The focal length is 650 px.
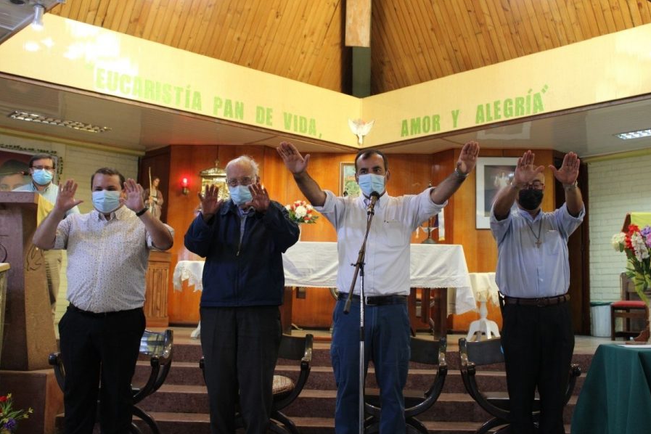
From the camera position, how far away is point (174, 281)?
5.92 metres

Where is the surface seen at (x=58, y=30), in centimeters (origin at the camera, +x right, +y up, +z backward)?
(-244, 171, -598)

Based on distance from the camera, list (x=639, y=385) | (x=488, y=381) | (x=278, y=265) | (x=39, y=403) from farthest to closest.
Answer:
(x=488, y=381), (x=39, y=403), (x=278, y=265), (x=639, y=385)

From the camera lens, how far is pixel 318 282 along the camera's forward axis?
5.69m

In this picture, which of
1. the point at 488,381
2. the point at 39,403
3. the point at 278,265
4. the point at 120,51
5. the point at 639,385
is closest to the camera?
the point at 639,385

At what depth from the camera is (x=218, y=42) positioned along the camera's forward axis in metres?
7.23

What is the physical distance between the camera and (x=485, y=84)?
7120 mm

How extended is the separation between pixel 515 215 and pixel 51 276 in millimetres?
3180

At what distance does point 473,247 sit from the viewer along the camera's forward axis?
8280mm

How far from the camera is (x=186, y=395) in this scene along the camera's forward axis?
4641 mm

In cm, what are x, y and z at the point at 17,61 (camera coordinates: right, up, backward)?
(-270, 137, -574)

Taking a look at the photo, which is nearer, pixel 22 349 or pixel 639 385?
pixel 639 385

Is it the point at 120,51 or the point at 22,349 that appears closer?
the point at 22,349

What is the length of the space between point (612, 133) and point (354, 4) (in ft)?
10.9

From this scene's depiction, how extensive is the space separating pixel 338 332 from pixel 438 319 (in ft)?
10.00

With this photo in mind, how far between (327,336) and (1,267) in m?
3.39

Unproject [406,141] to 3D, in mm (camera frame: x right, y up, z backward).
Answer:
(984, 918, -7999)

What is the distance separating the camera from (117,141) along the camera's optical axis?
343 inches

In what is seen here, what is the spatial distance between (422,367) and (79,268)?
280cm

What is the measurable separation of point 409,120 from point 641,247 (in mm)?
4079

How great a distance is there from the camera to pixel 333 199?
3.29 m

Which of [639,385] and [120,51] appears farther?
[120,51]

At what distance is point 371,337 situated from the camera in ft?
10.1
